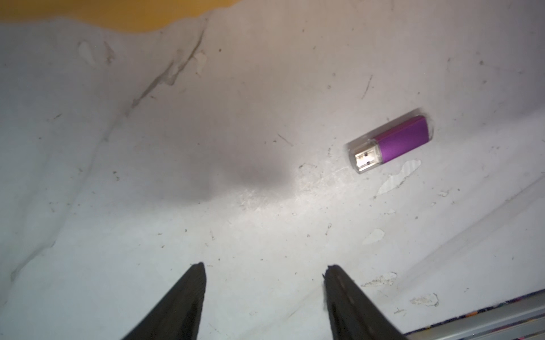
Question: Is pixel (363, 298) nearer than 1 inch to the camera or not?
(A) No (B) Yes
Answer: (A) No

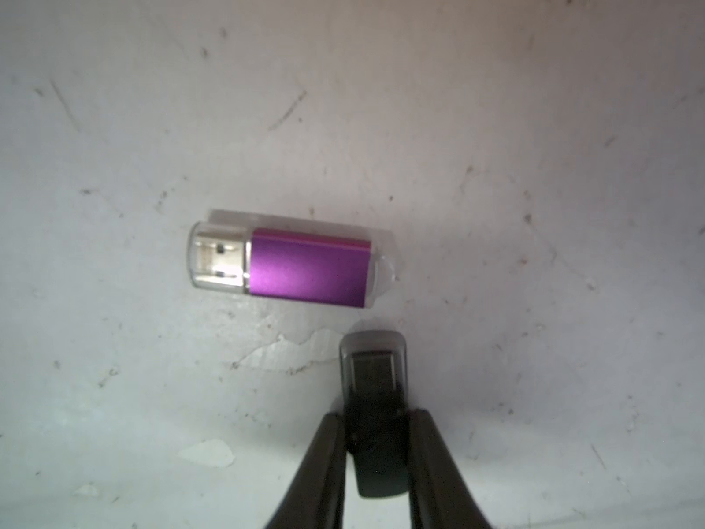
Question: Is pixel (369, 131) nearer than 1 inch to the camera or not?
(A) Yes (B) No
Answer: (B) No

